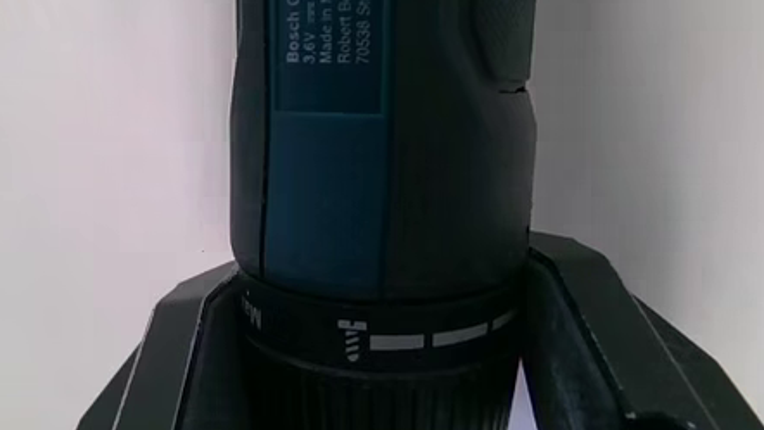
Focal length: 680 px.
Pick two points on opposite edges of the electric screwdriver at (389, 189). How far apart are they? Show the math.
Actual span ≈ 3.5 cm
Opposite edges: (233, 188), (532, 191)
Span in the image = sqrt((532 - 233)^2 + (191 - 188)^2) = 299 px
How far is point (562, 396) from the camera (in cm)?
7.4
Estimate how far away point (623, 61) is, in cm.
9.8
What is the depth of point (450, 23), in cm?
6.7
